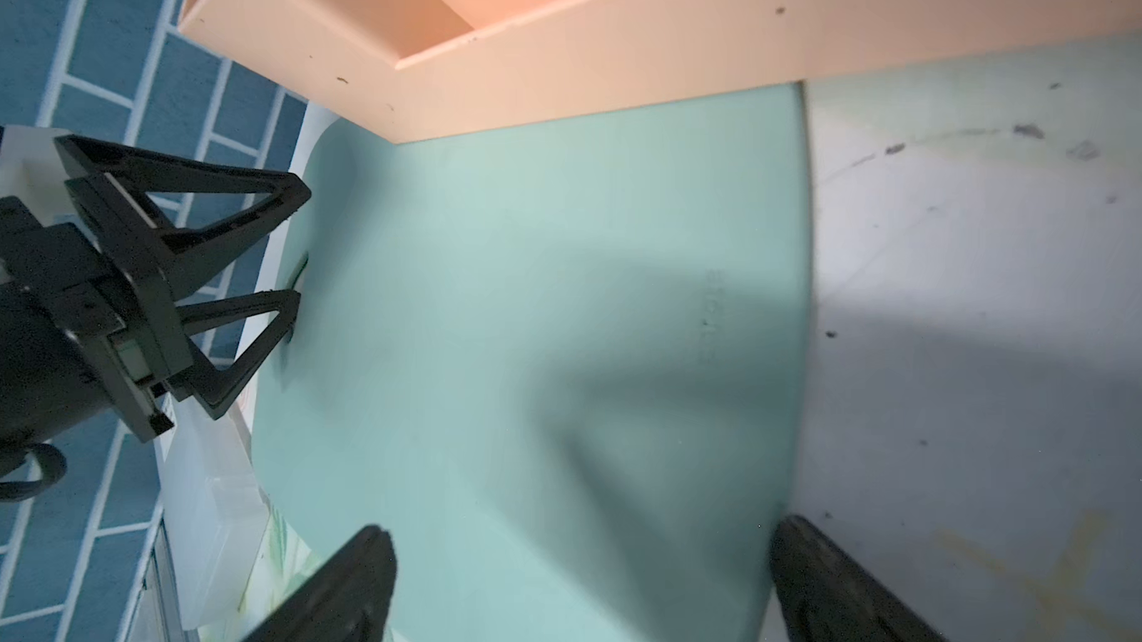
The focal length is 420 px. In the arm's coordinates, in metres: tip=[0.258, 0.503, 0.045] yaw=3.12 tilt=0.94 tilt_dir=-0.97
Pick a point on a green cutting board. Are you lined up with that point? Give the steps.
Green cutting board: pixel (534, 383)
Where the gripper would land if it went straight down: (618, 510)
Offset right in the image ≈ -0.031 m
Offset up in the image ≈ 0.031 m
Image right, in the arm's axes = (cos(yaw), sin(yaw)) = (cos(3.12), sin(3.12)) = (-1.000, 0.022)
Image up, in the arm's axes = (-sin(yaw), cos(yaw)) = (-0.022, -1.000)
Move = offset right × image right + offset up × image up = -0.031 × (-1.000, 0.022) + 0.031 × (-0.022, -1.000) = (0.030, -0.032) m
Target = tip + move = (0.258, 0.503) + (0.030, -0.032) = (0.288, 0.471) m
Distance to move = √(0.030² + (-0.032)²) = 0.044 m
Lined up (within 0.02 m)? 0.044 ≥ 0.02, so no
